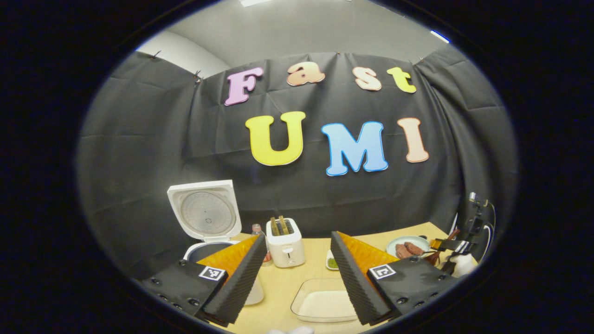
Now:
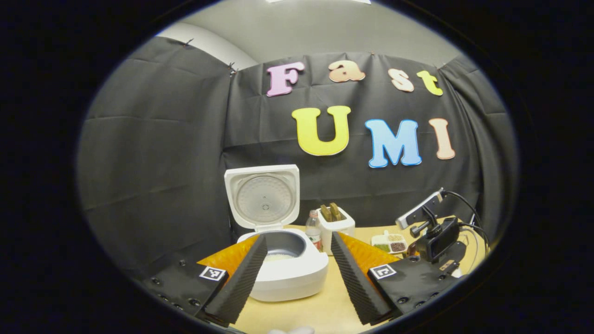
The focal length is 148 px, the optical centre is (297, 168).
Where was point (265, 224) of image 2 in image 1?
[212, 235]
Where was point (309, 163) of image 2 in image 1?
[264, 173]
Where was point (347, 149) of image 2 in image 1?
[302, 157]
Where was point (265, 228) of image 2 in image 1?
[212, 239]
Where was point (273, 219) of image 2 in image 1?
[218, 231]
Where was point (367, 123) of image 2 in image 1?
[324, 128]
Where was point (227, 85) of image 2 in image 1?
[190, 95]
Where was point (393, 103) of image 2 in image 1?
[355, 105]
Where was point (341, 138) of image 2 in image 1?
[295, 146]
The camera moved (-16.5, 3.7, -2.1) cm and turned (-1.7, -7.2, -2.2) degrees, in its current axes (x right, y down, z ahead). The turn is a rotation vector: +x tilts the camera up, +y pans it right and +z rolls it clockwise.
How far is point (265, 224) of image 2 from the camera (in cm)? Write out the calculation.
Match in image 1: (212, 235)
Lens distortion: too large to triangulate
Depth ≈ 53.7 cm
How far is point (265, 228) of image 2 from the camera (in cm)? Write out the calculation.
Match in image 1: (212, 239)
Lens distortion: too large to triangulate
Depth ≈ 53.2 cm
